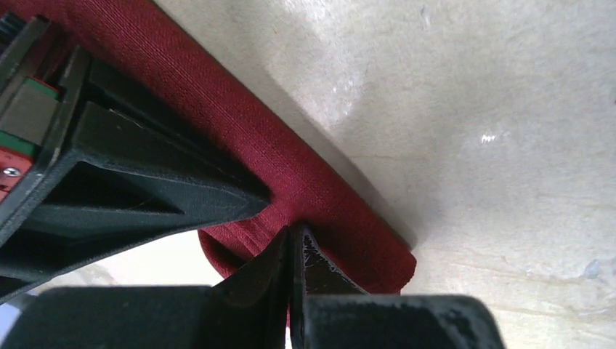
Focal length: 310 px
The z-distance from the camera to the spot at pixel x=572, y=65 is 3.3 inches.
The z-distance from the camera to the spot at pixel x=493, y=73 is 3.6 inches.
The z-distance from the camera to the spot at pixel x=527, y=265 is 4.9 inches.
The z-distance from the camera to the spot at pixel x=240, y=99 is 4.8 inches.
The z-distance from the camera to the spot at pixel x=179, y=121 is 4.6 inches.
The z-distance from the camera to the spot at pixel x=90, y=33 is 4.5 inches.
